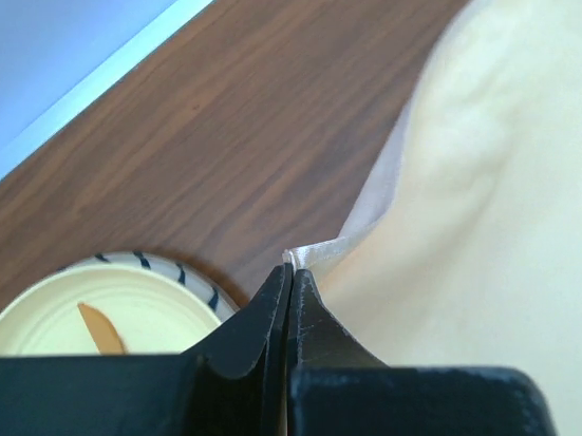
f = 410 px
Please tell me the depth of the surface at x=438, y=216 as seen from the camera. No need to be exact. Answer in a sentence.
The camera sees the surface at x=438, y=216 at a depth of 10in.
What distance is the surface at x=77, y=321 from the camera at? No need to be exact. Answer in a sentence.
From the viewpoint of this photo, the surface at x=77, y=321 is 11in away.
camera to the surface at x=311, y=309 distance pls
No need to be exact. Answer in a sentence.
From the viewpoint of this photo, the surface at x=311, y=309 is 4in away.
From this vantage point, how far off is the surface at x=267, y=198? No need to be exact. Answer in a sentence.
The surface at x=267, y=198 has a depth from the camera of 12in.
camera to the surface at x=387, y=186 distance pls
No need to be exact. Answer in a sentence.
The scene depth at the surface at x=387, y=186 is 11in.
